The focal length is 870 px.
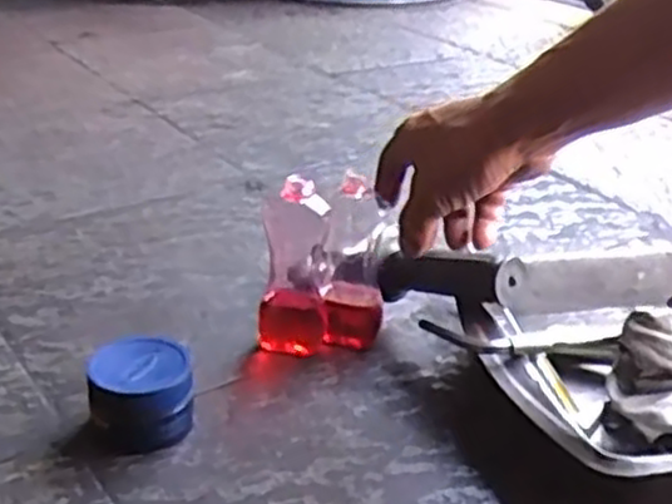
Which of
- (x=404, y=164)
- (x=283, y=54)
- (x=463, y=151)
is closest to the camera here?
(x=463, y=151)

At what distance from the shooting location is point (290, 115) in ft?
3.52

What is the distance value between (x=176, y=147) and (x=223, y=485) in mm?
544

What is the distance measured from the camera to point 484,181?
51.7cm

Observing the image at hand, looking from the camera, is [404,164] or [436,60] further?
[436,60]

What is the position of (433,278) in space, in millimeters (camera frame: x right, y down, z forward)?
(69, 19, 619)

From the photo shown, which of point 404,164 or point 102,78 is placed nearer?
point 404,164

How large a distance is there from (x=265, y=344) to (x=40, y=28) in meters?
1.02

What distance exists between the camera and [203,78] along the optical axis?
1.21 metres

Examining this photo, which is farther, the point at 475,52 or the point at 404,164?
the point at 475,52

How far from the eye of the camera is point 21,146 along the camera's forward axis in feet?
3.17

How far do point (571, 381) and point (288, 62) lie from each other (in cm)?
82.1

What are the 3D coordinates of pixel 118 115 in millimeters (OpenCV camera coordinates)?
(-259, -162, 1062)

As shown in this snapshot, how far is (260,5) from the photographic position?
162.2cm

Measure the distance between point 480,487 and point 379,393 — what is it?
0.347ft

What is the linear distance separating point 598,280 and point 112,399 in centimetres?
38.0

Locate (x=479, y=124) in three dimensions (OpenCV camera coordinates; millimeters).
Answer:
(83, -73, 499)

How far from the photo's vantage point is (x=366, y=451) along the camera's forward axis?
0.53 m

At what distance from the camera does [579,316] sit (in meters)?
0.67

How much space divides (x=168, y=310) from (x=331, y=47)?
2.673ft

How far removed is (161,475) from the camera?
0.51m

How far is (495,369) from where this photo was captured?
1.772 ft

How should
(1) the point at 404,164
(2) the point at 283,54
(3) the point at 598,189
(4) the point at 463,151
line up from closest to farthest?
(4) the point at 463,151 < (1) the point at 404,164 < (3) the point at 598,189 < (2) the point at 283,54
